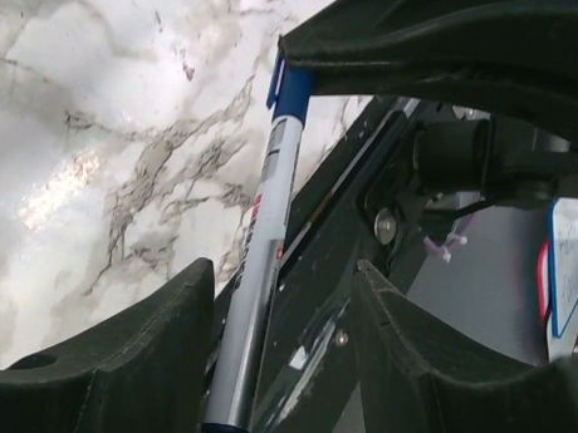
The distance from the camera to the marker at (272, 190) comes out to 5.4 inches.
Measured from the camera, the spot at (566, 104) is 4.7 inches away.
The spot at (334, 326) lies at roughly 14.5 inches from the camera.
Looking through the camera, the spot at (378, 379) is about 3.9 inches away.
